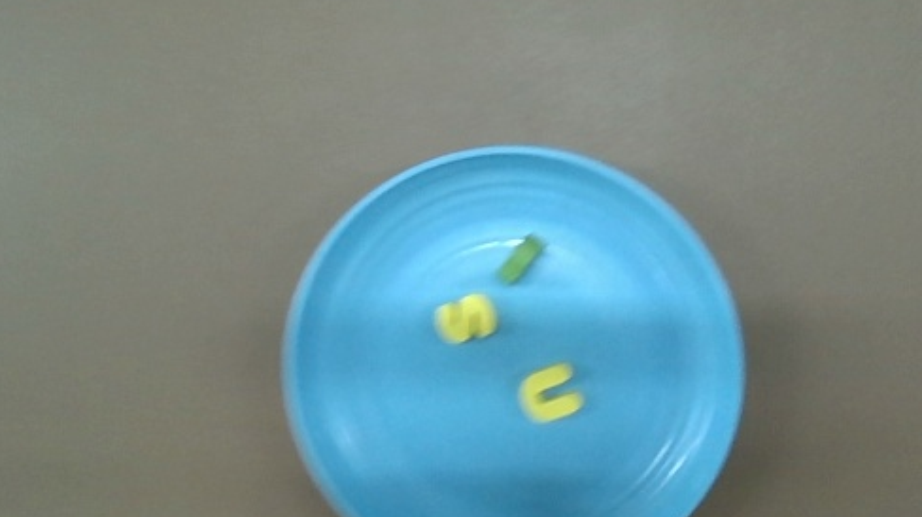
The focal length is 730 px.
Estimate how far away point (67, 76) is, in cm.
33.1
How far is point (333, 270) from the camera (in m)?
0.318
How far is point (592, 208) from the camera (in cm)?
31.0
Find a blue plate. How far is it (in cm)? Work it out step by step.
Pixel: (420, 446)
Endpoints: (284, 369), (741, 369)
Apparent span = 741 - 284 = 457 px
Actual span ≈ 19.7 cm
Distance = focal length * actual span / apparent span = 730 * 19.7 / 457 = 31.5 cm
